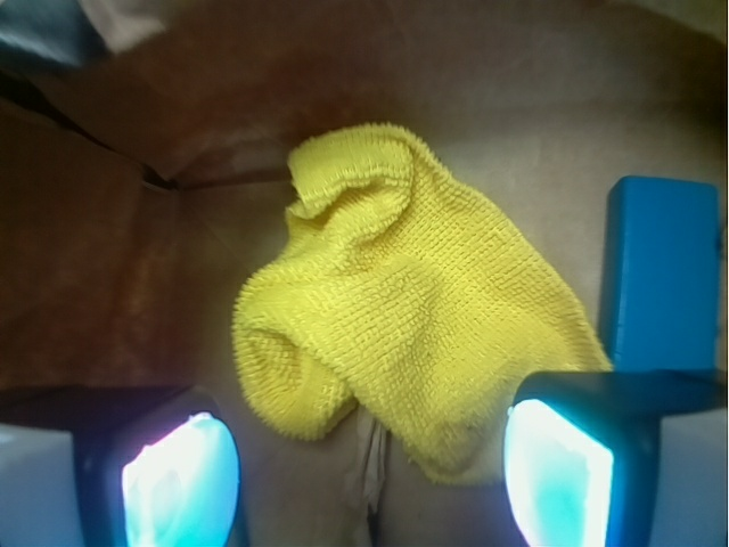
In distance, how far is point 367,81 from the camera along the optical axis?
4.80 inches

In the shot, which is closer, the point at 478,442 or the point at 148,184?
the point at 478,442

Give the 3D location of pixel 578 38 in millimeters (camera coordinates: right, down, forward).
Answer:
(69, -72, 104)

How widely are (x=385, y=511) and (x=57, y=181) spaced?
0.138 m

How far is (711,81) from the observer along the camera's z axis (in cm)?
10.1

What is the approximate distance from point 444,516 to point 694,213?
0.116 m

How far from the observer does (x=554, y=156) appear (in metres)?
0.121

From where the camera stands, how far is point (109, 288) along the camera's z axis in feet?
0.420

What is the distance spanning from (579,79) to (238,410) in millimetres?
158

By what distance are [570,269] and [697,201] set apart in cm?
4.2

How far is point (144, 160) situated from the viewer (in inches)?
4.93

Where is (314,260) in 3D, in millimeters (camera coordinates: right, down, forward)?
(-9, -5, 102)

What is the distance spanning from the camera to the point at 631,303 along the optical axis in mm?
101

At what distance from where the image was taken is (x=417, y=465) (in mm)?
113

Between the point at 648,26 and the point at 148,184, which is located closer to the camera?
the point at 648,26

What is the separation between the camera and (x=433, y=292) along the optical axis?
103 millimetres

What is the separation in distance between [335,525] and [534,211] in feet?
0.388

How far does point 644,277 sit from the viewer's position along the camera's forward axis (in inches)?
4.00

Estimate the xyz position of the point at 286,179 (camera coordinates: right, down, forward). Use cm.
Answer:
(-2.3, -3.7, 14.1)
